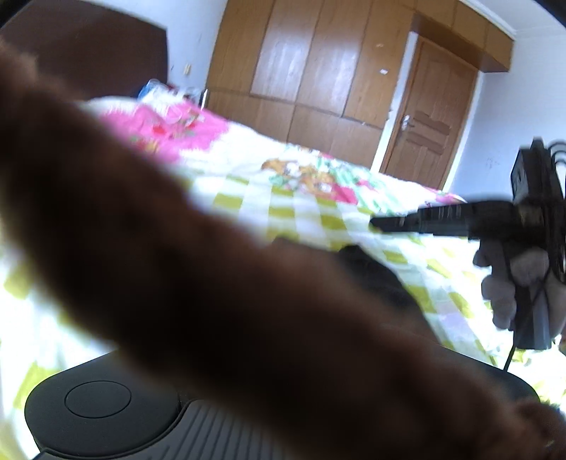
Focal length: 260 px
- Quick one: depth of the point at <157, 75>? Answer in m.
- 1.096 m
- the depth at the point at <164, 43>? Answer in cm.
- 105.3 cm
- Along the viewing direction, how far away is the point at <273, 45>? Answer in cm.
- 187.4 cm
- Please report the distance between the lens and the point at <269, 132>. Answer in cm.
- 229.4 cm
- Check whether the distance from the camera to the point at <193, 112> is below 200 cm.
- yes
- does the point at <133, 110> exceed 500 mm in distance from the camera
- yes
